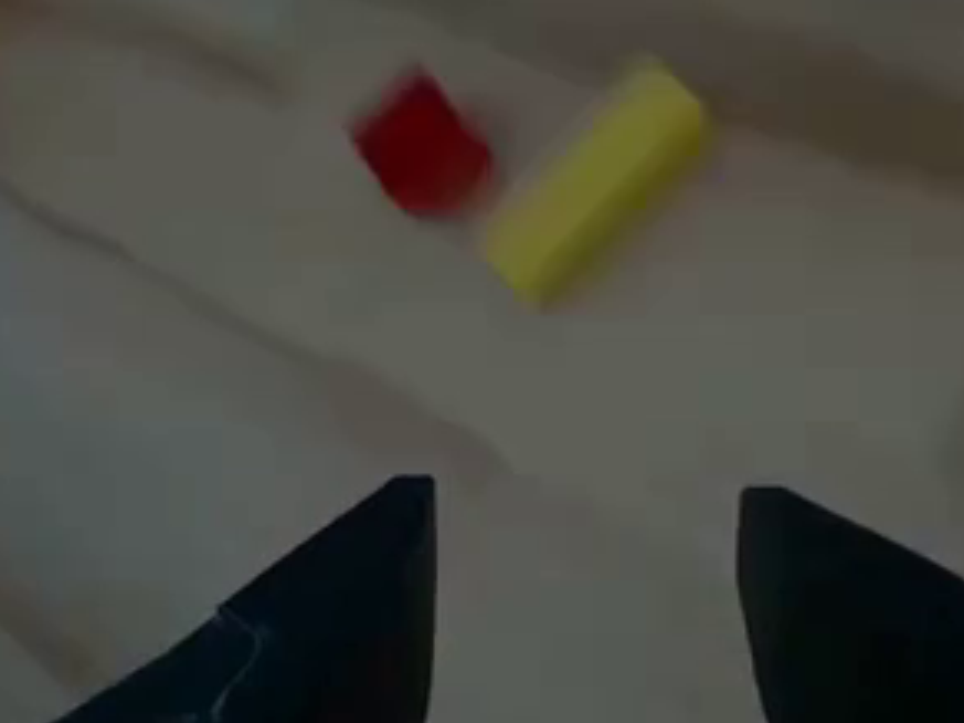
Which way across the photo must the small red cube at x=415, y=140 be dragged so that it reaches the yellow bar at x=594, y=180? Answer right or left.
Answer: Right.
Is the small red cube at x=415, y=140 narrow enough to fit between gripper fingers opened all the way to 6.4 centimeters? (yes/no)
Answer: Yes.
